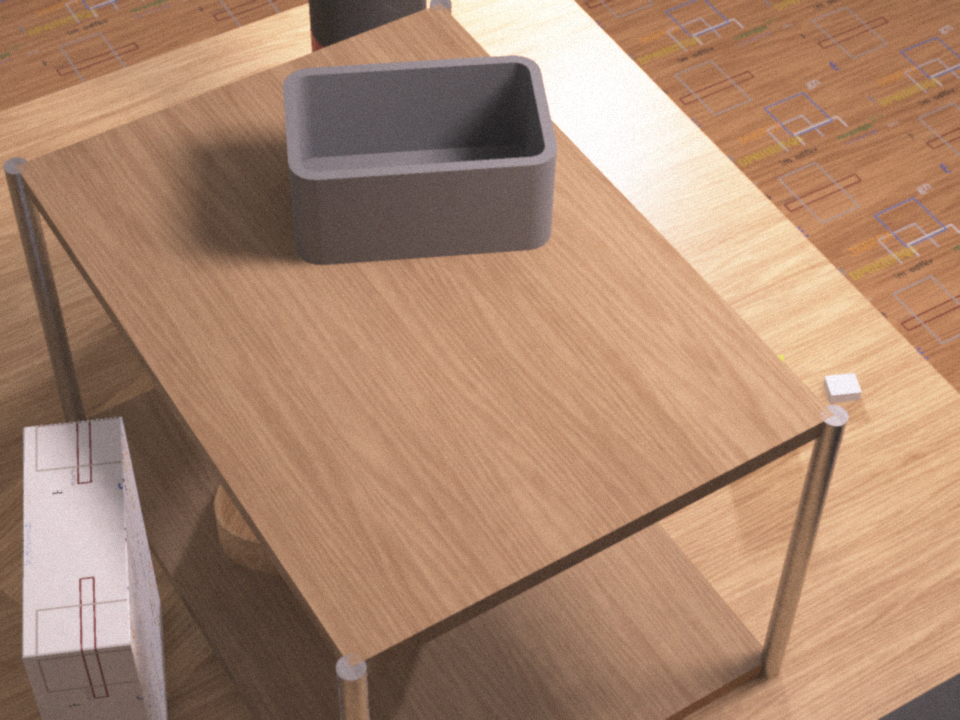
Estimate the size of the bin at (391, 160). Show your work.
True span ≈ 15.0 cm
Endpoints: (289, 168), (556, 149)
Span in pixels = √((556 − 289)² + (168 − 149)²) = 268 px
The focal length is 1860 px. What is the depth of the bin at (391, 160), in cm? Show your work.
Depth = focal length × true span ÷ span in pixels = 1860 × 15.0 ÷ 268 = 104.1 cm
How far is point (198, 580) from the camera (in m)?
1.24
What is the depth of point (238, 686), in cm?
118.9
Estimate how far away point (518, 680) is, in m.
1.19
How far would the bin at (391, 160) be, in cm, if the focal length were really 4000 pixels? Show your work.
Depth = focal length × true span ÷ span in pixels = 4000 × 15.0 ÷ 268 = 223.9 cm
